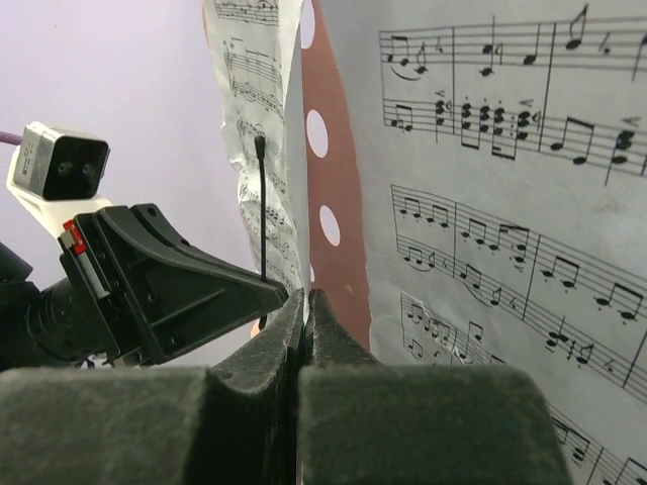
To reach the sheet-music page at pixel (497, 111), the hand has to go right.
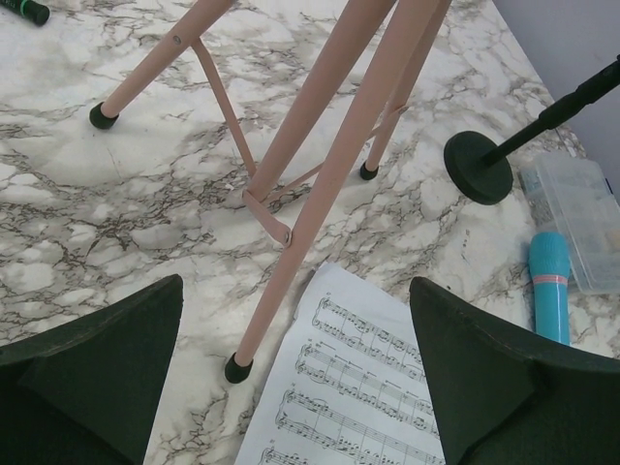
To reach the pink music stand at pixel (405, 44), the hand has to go right.
